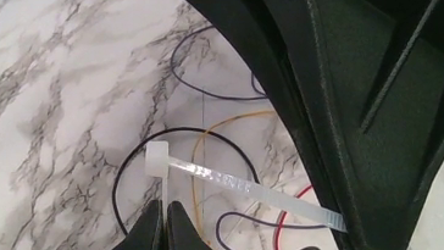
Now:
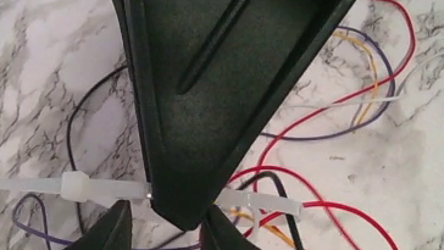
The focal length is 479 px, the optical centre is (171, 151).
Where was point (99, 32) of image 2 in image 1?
[127, 96]
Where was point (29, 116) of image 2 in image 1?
[64, 171]
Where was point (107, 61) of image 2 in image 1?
[136, 122]
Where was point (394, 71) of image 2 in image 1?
hidden
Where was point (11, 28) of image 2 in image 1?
[47, 90]
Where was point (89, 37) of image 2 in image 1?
[119, 100]
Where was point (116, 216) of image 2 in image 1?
on the gripper
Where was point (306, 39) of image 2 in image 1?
moved
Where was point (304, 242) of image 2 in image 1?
out of view
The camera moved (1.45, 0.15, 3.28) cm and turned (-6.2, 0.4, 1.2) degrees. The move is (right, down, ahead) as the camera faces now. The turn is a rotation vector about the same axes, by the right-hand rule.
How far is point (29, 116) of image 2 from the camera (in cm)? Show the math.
Same point in image 1: (64, 171)
Lens distortion: small
Corrected for the turn = (64, 171) rotated by (6.2, -0.4, -1.2) degrees = (60, 121)
Disparity in x = 60 − 29 = 31 px
Pixels from centre = 60 − 171 = -111 px
Depth = (focal length × move right − pixels from centre × move ahead) ÷ disparity = (479 × 1.45 − (-111) × 3.28) ÷ 31 = (694.55 − (-364.08)) ÷ 31 = 1058.63 ÷ 31 = 34.1 cm
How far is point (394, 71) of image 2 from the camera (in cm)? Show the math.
Same point in image 1: hidden, so can't triangulate
Estimated depth ≈ 30.6 cm
